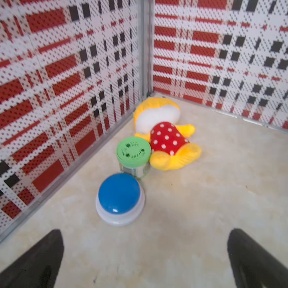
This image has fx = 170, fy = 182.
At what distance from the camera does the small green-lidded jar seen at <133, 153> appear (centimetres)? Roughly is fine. 33 centimetres
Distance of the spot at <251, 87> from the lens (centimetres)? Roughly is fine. 47 centimetres
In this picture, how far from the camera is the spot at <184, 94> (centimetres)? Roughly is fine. 58 centimetres
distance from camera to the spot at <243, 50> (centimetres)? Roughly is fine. 43 centimetres
